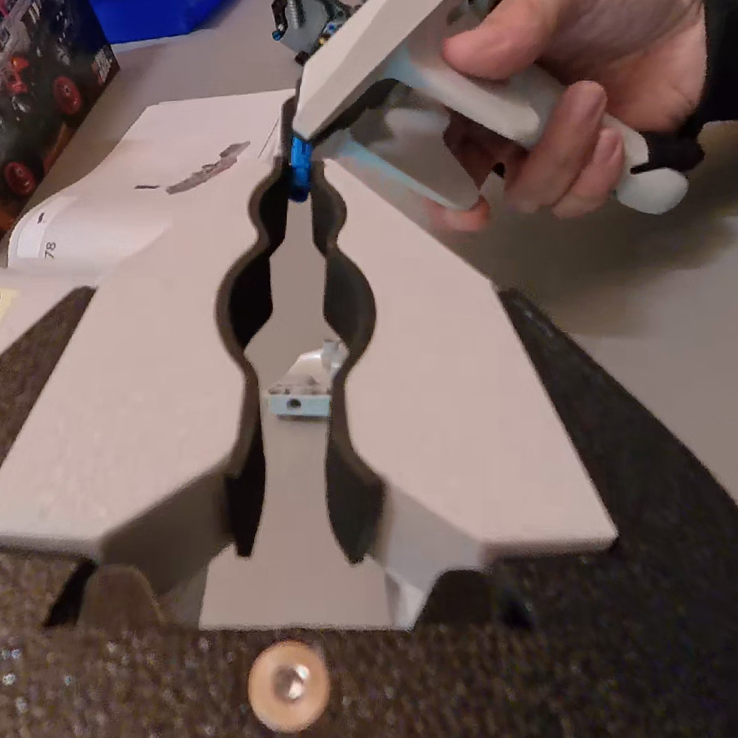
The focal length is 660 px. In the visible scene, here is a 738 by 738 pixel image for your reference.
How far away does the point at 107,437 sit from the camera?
0.074m

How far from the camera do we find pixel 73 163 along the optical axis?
0.425 m

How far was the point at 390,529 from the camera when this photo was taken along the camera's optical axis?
2.95 inches

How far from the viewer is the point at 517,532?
2.82 inches

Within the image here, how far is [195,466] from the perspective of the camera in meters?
0.073

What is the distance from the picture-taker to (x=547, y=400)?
8.5 centimetres

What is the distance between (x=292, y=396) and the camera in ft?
0.819

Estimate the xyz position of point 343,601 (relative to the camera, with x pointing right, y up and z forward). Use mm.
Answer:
(-10, -64, 211)

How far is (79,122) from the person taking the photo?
45.8 cm

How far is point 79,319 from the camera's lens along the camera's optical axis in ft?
0.288

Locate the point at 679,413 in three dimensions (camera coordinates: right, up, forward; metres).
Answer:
(0.097, -0.010, 0.230)
